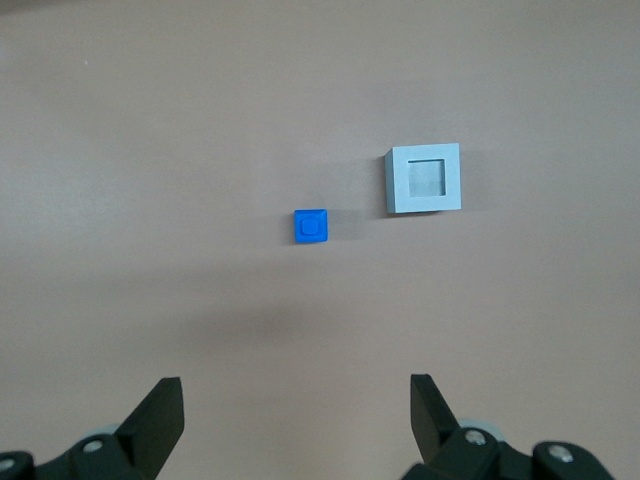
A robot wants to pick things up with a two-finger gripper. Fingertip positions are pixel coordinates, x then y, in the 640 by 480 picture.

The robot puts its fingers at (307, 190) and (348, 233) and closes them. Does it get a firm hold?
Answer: No

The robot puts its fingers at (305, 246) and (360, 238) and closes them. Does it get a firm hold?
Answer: No

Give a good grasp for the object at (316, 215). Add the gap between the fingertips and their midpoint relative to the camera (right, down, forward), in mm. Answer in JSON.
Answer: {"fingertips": [[289, 226], [334, 224]], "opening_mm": 68, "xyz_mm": [-19, -23, 573]}

